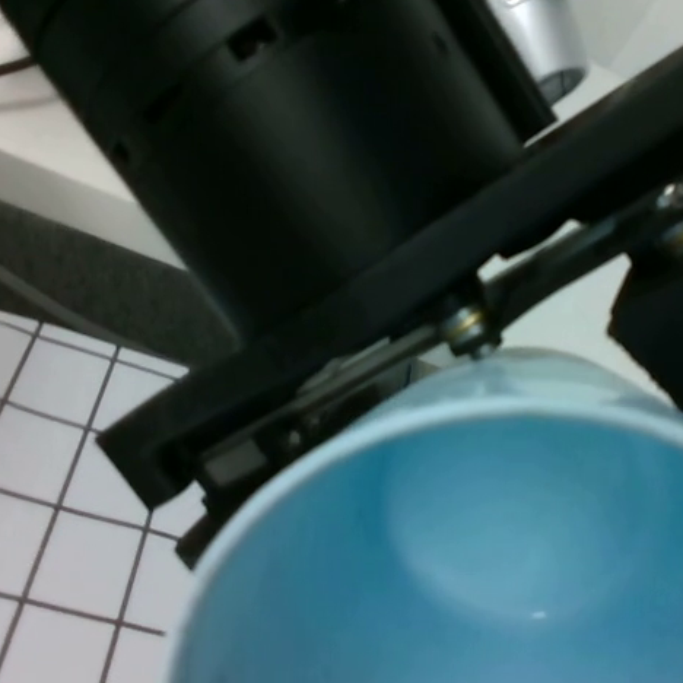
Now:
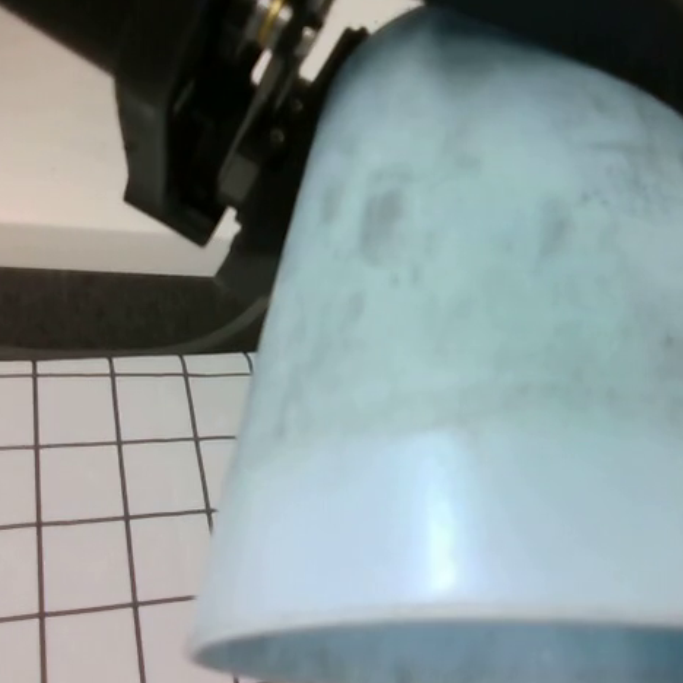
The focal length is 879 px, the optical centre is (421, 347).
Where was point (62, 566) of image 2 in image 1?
[156, 598]
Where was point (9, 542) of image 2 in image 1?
[116, 555]
